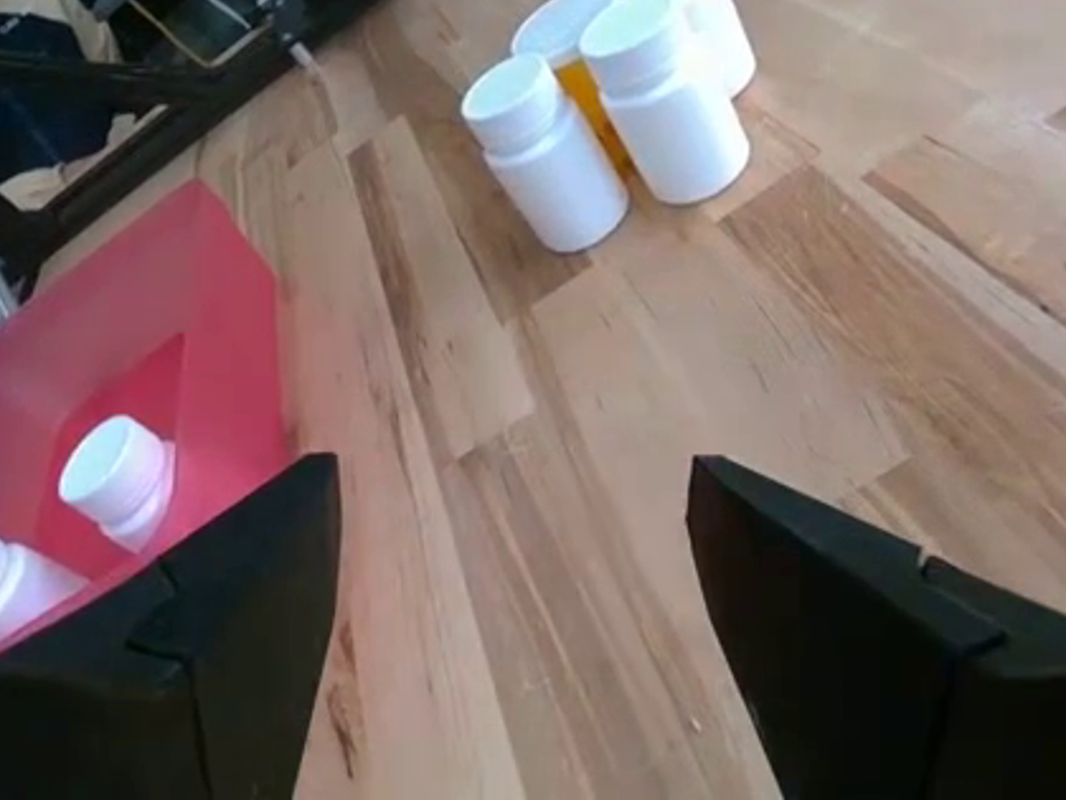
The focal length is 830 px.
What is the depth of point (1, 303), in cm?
68.2
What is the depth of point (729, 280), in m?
0.278
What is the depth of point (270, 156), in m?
0.596
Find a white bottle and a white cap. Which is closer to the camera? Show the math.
White bottle: pixel (673, 115), depth ≈ 28.8 cm
White cap: pixel (549, 34), depth ≈ 31.7 cm
Compare the depths: 28.8 < 31.7
Closer to the camera: white bottle
